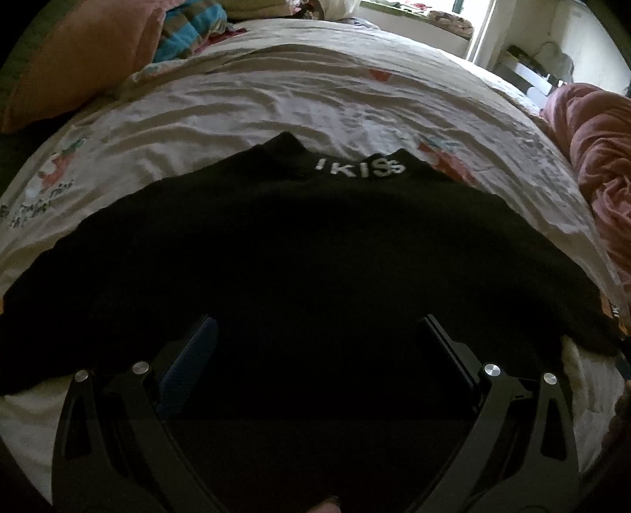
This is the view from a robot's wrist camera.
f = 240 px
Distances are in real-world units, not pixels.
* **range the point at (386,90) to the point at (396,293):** 35.9 cm.
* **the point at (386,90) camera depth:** 33.3 cm.
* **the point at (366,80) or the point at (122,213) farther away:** The point at (366,80).
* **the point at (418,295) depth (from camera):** 15.0 cm.
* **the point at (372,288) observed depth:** 14.7 cm.
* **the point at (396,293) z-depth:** 14.7 cm.
